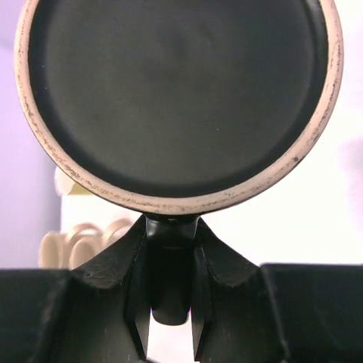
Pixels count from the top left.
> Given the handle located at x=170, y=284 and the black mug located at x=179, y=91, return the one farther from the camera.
The handle.
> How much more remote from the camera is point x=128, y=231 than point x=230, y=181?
About 2.2 cm.
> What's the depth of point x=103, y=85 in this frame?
About 9.5 cm.
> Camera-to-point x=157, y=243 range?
About 10.8 cm.
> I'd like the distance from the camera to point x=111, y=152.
About 9.2 cm.
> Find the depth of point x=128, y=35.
About 9.6 cm.
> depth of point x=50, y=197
About 84.9 cm.
